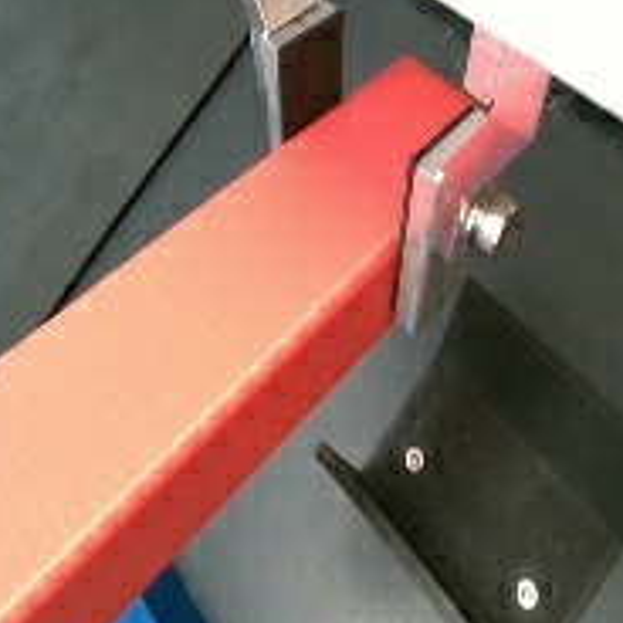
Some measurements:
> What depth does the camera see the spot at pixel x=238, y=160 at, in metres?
approximately 0.407 metres
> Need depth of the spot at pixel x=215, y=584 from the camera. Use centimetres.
approximately 32.2 centimetres
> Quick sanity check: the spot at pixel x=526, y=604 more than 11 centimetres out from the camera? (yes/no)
yes
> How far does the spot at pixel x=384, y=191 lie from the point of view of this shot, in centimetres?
approximately 15.0 centimetres
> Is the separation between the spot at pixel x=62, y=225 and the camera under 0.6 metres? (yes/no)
yes
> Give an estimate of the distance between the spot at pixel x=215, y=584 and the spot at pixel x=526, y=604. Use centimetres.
approximately 18.0 centimetres
